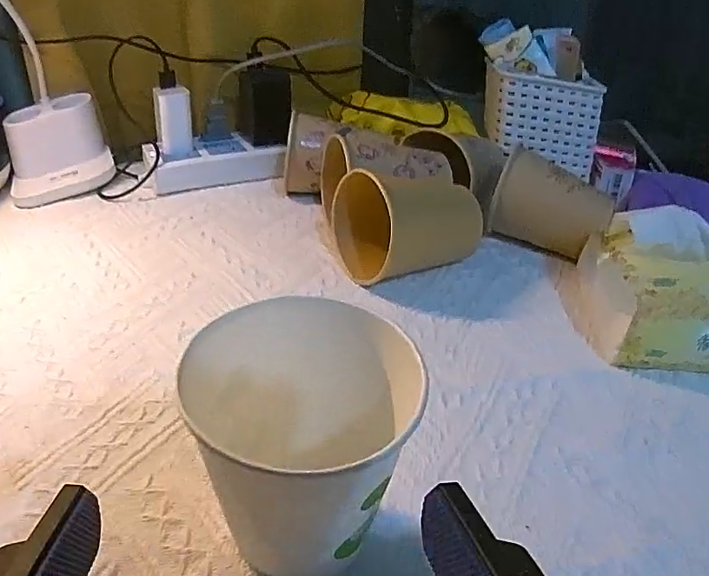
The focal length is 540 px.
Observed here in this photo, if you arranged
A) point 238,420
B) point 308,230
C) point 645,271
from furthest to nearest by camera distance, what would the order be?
point 308,230, point 645,271, point 238,420

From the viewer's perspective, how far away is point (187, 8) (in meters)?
0.438

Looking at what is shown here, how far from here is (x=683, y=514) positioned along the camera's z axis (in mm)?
202

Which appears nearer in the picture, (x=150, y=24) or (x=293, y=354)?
(x=293, y=354)

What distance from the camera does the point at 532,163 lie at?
1.209 ft

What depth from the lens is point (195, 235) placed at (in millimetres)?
386

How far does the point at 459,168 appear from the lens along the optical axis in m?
0.396

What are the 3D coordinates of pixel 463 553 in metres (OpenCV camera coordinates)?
(0.022, 0.049, 0.090)

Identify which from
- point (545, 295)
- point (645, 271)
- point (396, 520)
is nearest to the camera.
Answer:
point (396, 520)

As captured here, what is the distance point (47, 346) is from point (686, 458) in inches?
14.00

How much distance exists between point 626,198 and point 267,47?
35.3cm

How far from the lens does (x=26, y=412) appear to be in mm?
224

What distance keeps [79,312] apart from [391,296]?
19.4cm

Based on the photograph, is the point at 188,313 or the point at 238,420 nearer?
the point at 238,420

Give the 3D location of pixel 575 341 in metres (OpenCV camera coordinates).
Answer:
(0.135, 0.029, 0.305)

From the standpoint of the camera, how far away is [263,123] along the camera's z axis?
46.9cm

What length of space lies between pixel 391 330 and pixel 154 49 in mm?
392

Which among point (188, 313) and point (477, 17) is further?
point (477, 17)

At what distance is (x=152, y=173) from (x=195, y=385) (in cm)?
37.0

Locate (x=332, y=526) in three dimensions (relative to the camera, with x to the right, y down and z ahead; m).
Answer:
(-0.005, 0.068, 0.144)

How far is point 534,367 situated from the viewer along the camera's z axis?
28.3cm

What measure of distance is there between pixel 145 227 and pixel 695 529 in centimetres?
41.1

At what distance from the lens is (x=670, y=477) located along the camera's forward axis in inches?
8.67
